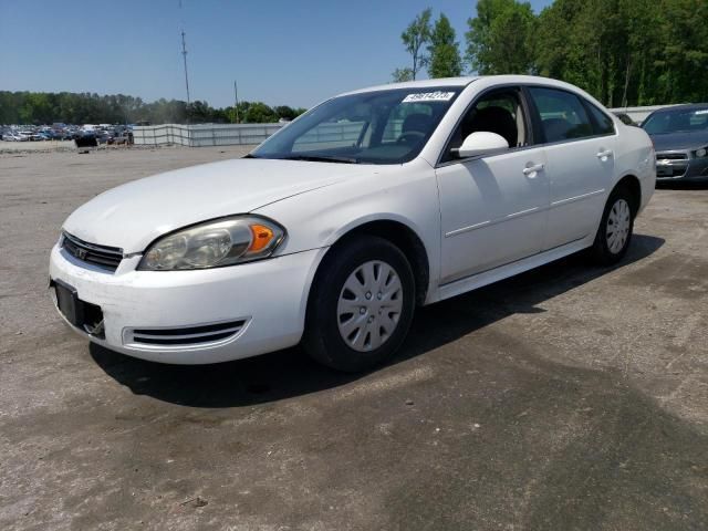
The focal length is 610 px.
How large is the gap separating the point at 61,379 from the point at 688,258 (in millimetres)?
5037

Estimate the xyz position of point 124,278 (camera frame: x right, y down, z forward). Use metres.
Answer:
(-1.02, 0.06, 2.74)

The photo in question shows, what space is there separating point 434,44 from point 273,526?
65.2 m

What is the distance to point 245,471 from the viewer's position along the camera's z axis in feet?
7.79

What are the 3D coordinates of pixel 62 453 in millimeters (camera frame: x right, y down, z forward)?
(-1214, 781, 2561)

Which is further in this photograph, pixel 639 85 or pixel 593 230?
pixel 639 85

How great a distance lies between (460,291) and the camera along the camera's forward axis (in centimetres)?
372

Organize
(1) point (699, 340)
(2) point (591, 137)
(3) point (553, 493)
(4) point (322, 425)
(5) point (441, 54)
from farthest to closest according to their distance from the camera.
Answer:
1. (5) point (441, 54)
2. (2) point (591, 137)
3. (1) point (699, 340)
4. (4) point (322, 425)
5. (3) point (553, 493)

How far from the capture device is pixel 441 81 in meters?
4.13

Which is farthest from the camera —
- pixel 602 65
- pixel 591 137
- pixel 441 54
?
pixel 441 54

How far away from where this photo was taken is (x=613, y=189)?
16.0 feet

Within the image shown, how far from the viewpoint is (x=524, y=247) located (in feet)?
13.4

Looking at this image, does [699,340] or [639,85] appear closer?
[699,340]

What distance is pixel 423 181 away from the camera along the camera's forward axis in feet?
11.0

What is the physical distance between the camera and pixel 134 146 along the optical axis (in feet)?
141

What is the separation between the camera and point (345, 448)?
2508 millimetres

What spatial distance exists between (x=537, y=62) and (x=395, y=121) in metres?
51.4

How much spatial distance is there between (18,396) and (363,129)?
2506 millimetres

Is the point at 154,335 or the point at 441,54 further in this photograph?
the point at 441,54

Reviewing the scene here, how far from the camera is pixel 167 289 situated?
265 cm

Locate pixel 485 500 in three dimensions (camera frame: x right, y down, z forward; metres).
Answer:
(0.46, 0.82, 2.15)

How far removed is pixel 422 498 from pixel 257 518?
1.89ft

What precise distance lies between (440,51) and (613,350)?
60.1 meters
